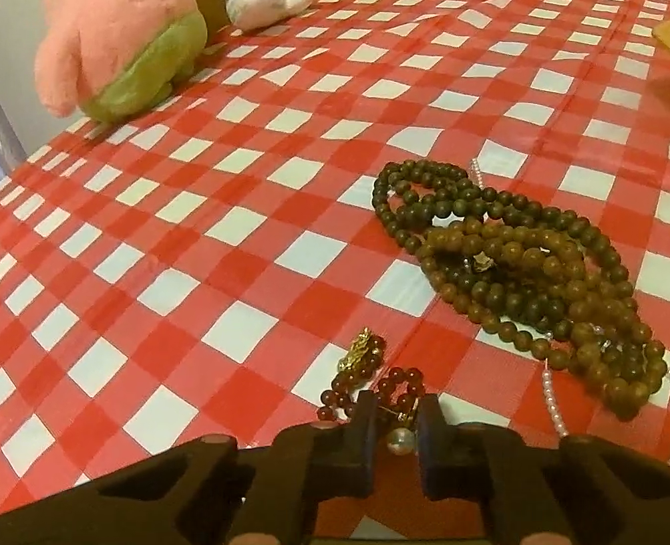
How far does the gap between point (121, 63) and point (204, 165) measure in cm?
15.6

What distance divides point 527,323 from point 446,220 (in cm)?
7.2

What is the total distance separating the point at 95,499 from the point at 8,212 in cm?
40.9

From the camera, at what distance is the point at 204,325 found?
0.751ft

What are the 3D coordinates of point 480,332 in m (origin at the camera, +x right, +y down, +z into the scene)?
(0.058, 0.024, 0.194)

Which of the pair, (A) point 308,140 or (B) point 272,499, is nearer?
(B) point 272,499

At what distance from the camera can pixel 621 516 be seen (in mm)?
58

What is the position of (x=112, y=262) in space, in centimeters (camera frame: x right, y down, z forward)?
(-13.6, -0.6, 28.3)

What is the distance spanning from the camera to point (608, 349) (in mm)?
150

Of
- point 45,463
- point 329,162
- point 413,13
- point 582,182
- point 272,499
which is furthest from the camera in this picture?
point 413,13

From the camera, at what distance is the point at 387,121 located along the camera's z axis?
32.4 cm

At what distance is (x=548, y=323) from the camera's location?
7.03 inches

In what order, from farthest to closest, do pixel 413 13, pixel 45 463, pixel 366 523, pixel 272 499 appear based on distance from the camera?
pixel 413 13 > pixel 45 463 > pixel 366 523 > pixel 272 499

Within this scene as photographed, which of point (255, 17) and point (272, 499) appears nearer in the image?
point (272, 499)

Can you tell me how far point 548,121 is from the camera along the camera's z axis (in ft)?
0.947

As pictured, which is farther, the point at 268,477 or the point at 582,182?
the point at 582,182

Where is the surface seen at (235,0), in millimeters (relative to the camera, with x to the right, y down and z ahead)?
(-117, -296, 482)

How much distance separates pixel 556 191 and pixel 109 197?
0.301m

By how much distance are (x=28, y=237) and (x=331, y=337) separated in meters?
0.274

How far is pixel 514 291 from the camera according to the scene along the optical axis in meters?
0.192

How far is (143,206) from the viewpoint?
12.50 inches

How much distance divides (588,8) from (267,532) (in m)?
0.558

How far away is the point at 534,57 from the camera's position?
14.04 inches
